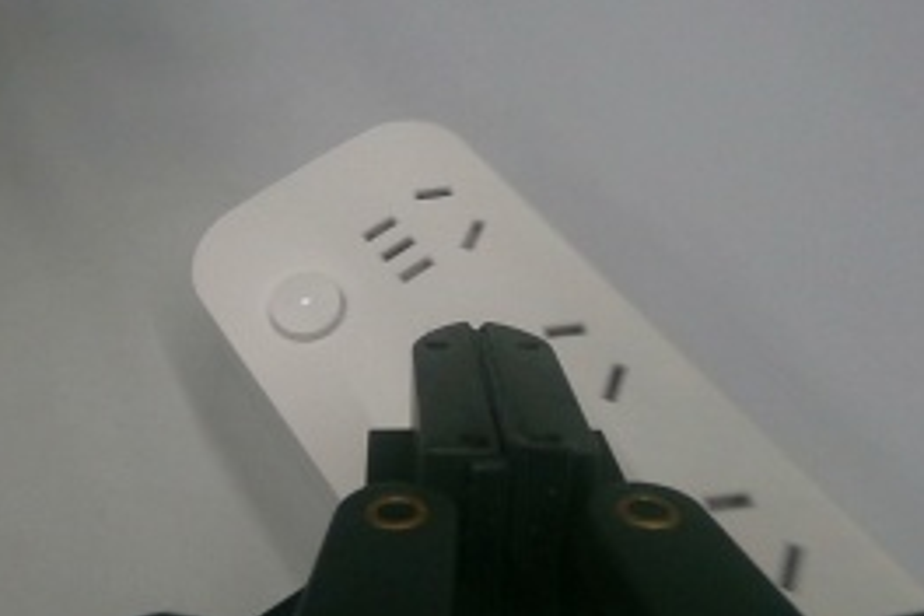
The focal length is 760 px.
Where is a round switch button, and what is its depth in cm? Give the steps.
Location: (306, 306)
Edge pixels: (271, 308), (344, 308)
Apparent span = 344 − 271 = 73 px
Real span ≈ 1.5 cm
Distance = focal length × real span / apparent span = 760 × 1.5 / 73 = 15.6 cm
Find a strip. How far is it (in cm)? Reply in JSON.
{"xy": [656, 435], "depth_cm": 13.7}
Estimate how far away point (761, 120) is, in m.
0.21
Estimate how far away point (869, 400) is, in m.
0.17
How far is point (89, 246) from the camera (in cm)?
20.3
